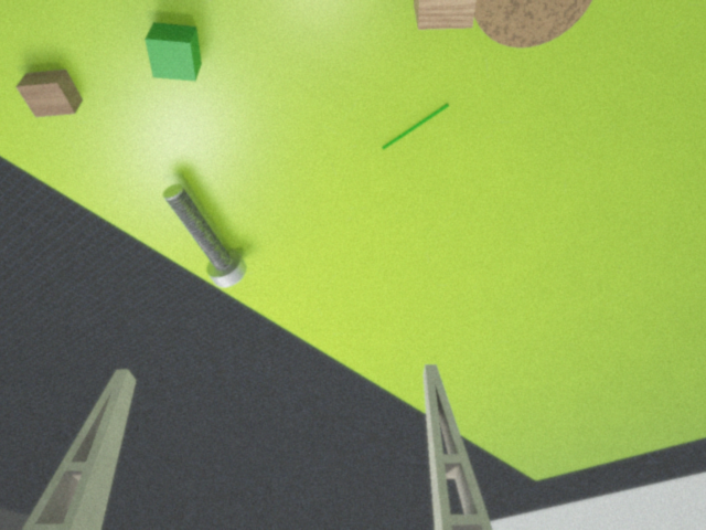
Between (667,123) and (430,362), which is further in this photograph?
(430,362)

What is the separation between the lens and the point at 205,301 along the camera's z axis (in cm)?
214.1

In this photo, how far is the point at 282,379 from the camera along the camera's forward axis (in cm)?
262.0

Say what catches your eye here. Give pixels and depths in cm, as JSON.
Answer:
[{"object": "block", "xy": [173, 51], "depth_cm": 37.8}, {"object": "bolt", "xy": [221, 260], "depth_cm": 54.2}]

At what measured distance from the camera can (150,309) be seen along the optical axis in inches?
85.71

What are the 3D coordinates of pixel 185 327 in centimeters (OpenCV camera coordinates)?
(-70.2, 26.2, 227.4)

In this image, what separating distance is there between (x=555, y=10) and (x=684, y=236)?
0.32 meters

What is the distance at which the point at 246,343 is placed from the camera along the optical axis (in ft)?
7.79

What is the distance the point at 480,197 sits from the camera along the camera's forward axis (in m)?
0.51

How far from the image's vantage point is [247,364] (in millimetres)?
2512

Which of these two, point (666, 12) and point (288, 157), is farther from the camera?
point (288, 157)

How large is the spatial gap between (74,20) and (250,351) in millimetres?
2130

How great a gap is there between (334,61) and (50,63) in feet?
0.70

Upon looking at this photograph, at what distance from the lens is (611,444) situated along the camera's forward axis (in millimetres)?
986

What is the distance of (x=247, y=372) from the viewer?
8.421 feet

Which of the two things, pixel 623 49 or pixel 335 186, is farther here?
pixel 335 186

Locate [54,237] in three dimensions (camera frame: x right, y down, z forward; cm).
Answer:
(-101.5, -9.2, 186.0)

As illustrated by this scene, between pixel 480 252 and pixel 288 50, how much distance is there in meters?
0.29
